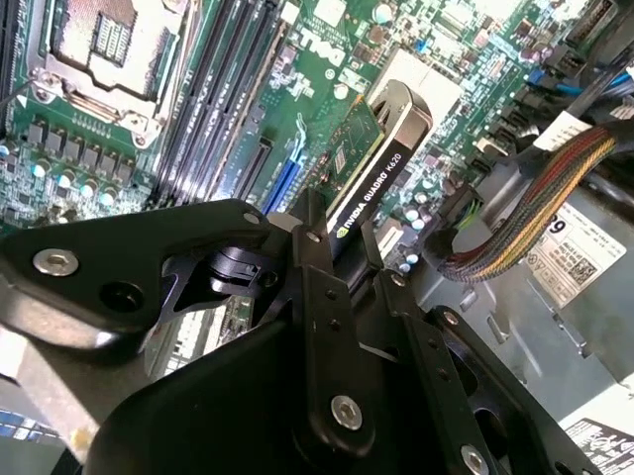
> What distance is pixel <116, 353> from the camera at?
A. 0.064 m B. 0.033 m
A.
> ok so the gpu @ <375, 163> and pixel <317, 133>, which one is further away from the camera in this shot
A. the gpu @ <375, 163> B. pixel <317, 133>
B.
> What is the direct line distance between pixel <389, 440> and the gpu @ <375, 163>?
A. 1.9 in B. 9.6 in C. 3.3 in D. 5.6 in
C.
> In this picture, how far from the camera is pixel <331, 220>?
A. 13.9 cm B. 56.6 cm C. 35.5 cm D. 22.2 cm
A.
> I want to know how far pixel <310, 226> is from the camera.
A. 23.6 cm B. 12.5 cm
B.
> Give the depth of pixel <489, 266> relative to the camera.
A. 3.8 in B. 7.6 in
B.
